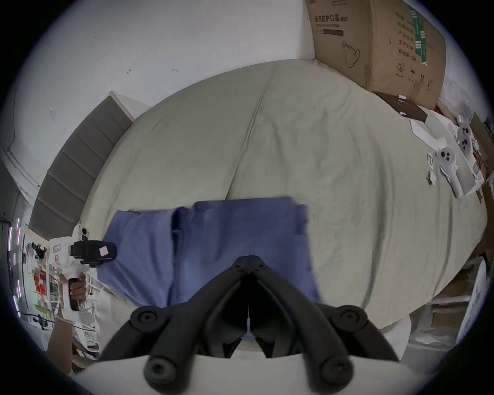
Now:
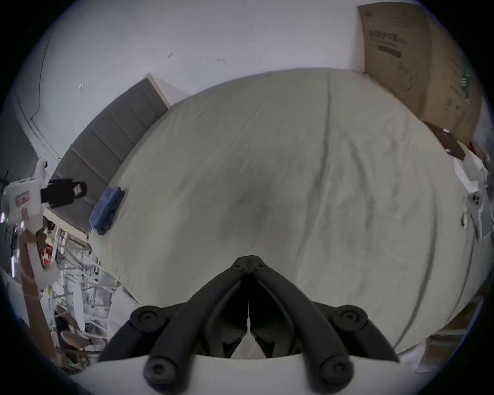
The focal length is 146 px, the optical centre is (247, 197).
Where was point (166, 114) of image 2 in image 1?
[130, 128]
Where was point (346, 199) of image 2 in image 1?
[260, 175]
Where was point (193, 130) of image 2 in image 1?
[148, 140]
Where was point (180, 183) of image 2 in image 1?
[136, 188]
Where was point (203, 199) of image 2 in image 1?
[150, 197]
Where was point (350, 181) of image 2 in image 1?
[265, 158]
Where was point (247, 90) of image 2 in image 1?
[196, 94]
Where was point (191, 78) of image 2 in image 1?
[150, 90]
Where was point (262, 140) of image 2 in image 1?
[196, 139]
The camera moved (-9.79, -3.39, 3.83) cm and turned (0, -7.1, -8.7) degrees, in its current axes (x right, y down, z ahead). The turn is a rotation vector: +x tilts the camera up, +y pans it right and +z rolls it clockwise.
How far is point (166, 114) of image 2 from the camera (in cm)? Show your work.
Same point in image 1: (130, 128)
Lens distortion: too large to triangulate
Estimated depth ≈ 84.4 cm
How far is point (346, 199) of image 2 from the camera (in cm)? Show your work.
Same point in image 1: (260, 175)
Lens distortion: too large to triangulate
Estimated depth ≈ 19.2 cm
